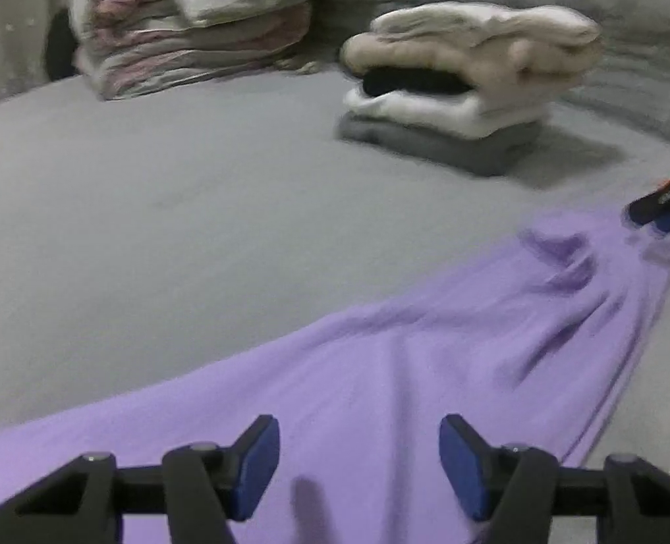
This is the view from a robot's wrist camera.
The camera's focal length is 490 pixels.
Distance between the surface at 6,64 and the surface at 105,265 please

2.189 m

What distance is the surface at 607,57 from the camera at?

0.600 m

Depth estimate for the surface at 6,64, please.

1.749 m

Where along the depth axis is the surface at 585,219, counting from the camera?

0.363 m

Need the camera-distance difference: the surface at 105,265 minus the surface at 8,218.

-0.084 m

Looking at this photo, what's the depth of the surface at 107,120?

0.698 m

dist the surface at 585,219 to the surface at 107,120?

0.685 m

